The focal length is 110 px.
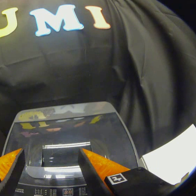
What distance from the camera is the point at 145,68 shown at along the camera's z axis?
780mm

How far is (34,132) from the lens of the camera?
314 mm

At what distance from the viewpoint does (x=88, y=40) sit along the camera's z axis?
774 millimetres

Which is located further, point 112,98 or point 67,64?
point 112,98

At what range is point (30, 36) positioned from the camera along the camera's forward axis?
60.0 cm

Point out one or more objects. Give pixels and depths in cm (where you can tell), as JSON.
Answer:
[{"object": "control panel", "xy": [67, 193]}, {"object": "top-loading washing machine", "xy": [67, 115], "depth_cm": 38.1}]

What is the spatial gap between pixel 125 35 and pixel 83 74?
0.532 meters

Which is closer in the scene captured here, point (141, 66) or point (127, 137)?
point (127, 137)

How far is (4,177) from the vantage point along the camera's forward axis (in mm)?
48

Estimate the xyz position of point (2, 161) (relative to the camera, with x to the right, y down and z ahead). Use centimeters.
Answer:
(-9.2, 7.9, 7.2)

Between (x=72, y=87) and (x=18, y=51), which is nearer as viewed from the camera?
(x=18, y=51)

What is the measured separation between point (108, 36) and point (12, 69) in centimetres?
82.1

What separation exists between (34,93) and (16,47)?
1.417 feet

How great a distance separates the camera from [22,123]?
12.68 inches

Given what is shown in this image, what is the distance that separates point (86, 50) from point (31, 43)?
0.398m

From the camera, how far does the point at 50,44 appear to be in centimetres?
67.5

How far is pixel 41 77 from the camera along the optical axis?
73.4 centimetres

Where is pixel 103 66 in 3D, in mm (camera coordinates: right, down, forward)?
(65, -292, 922)
